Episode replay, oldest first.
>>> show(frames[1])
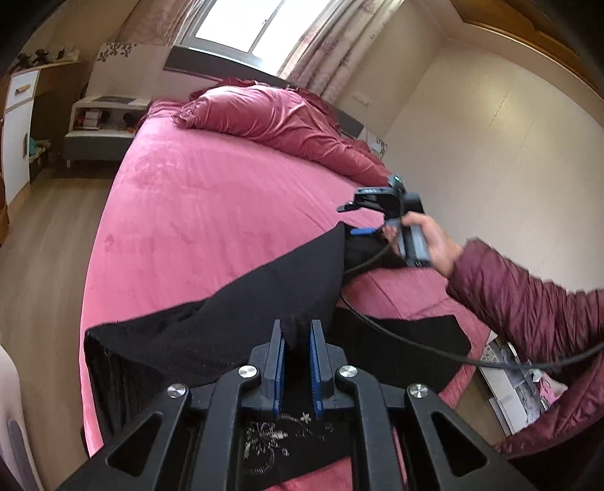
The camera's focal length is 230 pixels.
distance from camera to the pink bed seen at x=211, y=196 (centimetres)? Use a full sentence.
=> The estimated depth of the pink bed seen at x=211, y=196 from the camera is 45.2 cm.
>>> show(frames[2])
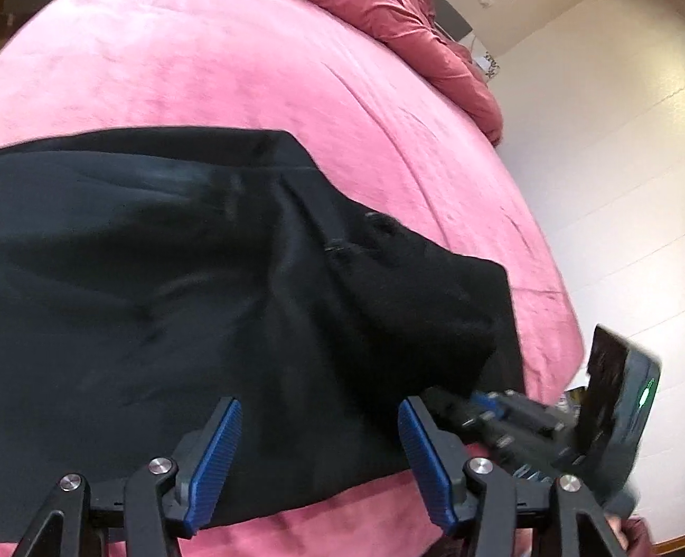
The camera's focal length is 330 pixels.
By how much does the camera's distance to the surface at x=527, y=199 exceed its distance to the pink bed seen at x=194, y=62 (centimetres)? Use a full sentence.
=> The distance from the camera to the surface at x=527, y=199 exceeds that to the pink bed seen at x=194, y=62 by 160.7 cm.
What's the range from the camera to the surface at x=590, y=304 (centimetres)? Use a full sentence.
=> Looking through the camera, the surface at x=590, y=304 is about 157.7 cm away.
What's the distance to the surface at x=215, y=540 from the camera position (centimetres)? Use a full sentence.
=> The surface at x=215, y=540 lies at roughly 13.0 cm from the camera.
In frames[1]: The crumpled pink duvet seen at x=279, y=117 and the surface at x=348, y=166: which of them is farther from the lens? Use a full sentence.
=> Of the crumpled pink duvet seen at x=279, y=117 and the surface at x=348, y=166, the one farther from the camera is the surface at x=348, y=166.
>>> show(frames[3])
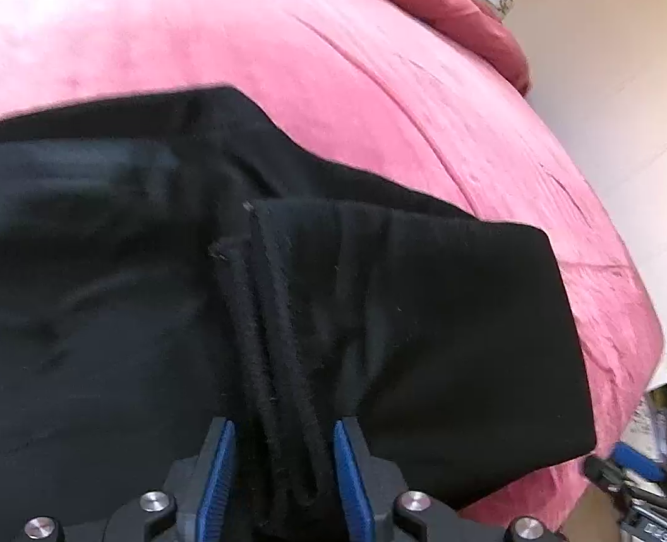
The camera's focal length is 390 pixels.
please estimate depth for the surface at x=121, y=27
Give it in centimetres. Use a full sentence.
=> From the look of it, the surface at x=121, y=27 is 28.2 cm from the camera.
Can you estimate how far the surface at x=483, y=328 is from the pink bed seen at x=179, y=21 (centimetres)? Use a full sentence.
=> Between the pink bed seen at x=179, y=21 and the surface at x=483, y=328, the distance is 39.9 cm.
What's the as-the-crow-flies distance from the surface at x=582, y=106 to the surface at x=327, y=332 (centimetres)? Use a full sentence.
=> The actual distance between the surface at x=582, y=106 and the surface at x=327, y=332 is close to 222.4 cm.
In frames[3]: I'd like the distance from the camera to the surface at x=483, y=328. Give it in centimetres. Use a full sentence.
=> The surface at x=483, y=328 lies at roughly 20.3 cm from the camera.
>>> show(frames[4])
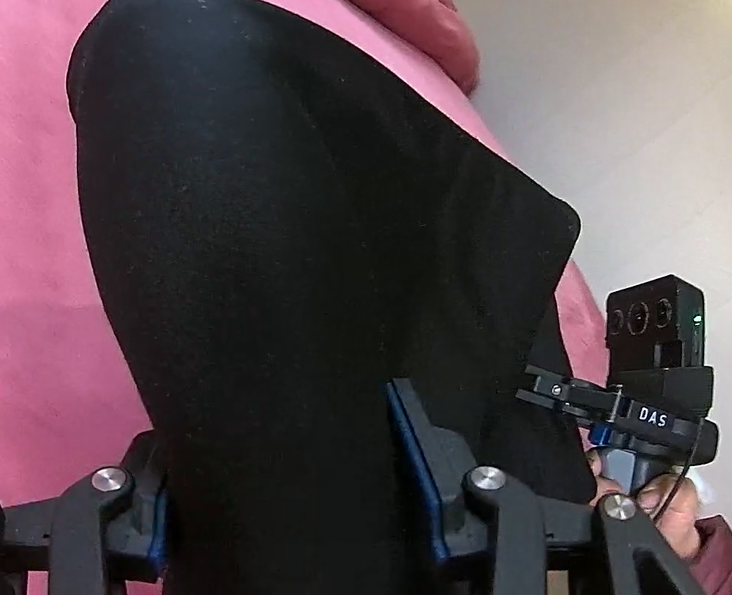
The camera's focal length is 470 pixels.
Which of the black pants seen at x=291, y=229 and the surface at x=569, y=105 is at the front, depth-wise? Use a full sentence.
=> Comparing the black pants seen at x=291, y=229 with the surface at x=569, y=105, the nearer to the camera is the black pants seen at x=291, y=229.
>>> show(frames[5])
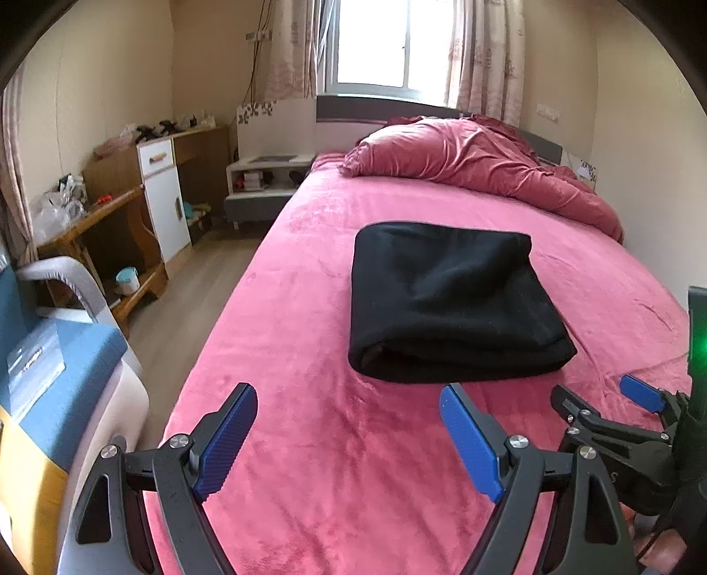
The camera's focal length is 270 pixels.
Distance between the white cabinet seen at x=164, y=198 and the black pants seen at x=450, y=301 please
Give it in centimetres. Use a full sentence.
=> The straight-line distance between the white cabinet seen at x=164, y=198 and the black pants seen at x=450, y=301 is 140.4 cm.
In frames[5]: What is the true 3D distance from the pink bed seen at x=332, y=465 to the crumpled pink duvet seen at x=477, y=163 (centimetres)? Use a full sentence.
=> The distance from the pink bed seen at x=332, y=465 to the crumpled pink duvet seen at x=477, y=163 is 119.4 cm.
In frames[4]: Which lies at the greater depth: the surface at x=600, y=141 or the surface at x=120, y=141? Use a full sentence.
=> For the surface at x=600, y=141 versus the surface at x=120, y=141, the deeper object is the surface at x=600, y=141.
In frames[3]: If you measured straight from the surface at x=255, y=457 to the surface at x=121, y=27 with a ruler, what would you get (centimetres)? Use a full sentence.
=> The segment joining the surface at x=255, y=457 and the surface at x=121, y=27 has a length of 38.2 cm.
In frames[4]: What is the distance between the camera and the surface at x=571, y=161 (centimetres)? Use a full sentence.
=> The surface at x=571, y=161 lies at roughly 192.8 cm from the camera.
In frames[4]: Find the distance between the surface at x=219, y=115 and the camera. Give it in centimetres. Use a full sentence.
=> The z-distance from the camera to the surface at x=219, y=115 is 9.9 cm.
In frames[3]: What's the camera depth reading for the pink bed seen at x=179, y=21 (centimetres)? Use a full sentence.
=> Measured from the camera, the pink bed seen at x=179, y=21 is 32.8 cm away.
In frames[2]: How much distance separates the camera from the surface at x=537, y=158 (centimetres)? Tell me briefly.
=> The camera depth at the surface at x=537, y=158 is 181.5 cm.
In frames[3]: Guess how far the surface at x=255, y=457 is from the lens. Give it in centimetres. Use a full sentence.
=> The estimated depth of the surface at x=255, y=457 from the camera is 13.1 cm.
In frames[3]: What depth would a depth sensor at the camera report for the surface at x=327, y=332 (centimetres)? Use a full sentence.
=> Measured from the camera, the surface at x=327, y=332 is 15.2 cm away.
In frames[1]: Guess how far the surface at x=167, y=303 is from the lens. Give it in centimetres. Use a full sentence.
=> The camera sees the surface at x=167, y=303 at a depth of 24.5 cm.
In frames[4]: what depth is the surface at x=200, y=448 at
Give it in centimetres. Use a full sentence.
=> Measured from the camera, the surface at x=200, y=448 is 7.9 cm away.
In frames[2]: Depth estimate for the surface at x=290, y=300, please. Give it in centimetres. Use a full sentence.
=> From the lens, the surface at x=290, y=300 is about 20.5 cm away.
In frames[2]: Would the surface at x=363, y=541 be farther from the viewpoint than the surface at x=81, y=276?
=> Yes.
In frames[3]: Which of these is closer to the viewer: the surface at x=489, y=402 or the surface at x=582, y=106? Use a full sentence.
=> Between the surface at x=489, y=402 and the surface at x=582, y=106, the lens is nearest to the surface at x=489, y=402.
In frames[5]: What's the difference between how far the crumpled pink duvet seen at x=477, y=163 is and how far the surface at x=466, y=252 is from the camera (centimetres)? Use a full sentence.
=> Behind the surface at x=466, y=252, at a greater camera distance, sits the crumpled pink duvet seen at x=477, y=163, by 61.2 cm.
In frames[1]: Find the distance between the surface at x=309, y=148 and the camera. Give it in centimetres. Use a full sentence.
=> Measured from the camera, the surface at x=309, y=148 is 109.9 cm away.
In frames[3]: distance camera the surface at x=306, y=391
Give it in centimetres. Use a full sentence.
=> The distance between the lens and the surface at x=306, y=391 is 13.4 cm.
